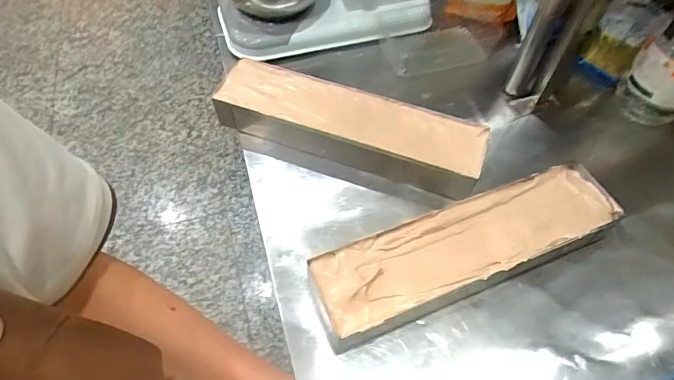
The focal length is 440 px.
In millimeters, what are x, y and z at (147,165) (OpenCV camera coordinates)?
(-722, -94, 1668)

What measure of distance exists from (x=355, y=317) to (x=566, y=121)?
609 mm

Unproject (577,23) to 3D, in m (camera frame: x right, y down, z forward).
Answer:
(0.368, -0.253, 0.668)

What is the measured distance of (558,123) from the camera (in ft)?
2.751

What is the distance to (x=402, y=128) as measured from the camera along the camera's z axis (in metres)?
0.648

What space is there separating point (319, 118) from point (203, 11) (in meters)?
1.893

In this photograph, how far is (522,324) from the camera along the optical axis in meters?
0.549

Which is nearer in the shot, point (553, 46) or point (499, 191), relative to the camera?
point (499, 191)

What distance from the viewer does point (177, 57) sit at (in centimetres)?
210.8

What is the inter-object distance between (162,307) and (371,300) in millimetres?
239

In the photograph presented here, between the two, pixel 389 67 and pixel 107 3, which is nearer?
pixel 389 67

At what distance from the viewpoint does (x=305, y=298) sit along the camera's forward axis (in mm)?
557

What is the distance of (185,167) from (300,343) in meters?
1.296

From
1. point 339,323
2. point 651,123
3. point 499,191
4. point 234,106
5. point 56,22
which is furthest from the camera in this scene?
point 56,22

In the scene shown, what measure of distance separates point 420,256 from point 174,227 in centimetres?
121.0

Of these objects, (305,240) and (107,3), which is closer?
(305,240)

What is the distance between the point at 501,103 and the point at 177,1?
2279mm

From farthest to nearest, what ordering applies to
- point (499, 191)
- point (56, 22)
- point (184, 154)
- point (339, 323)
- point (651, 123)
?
point (56, 22), point (184, 154), point (651, 123), point (499, 191), point (339, 323)

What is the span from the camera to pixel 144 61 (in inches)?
79.24

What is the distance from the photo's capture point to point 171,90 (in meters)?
1.921

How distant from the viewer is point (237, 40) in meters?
0.778

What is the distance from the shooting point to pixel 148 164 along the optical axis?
1.676 metres

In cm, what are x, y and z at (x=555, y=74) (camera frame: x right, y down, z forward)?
(36.8, -19.5, 73.6)
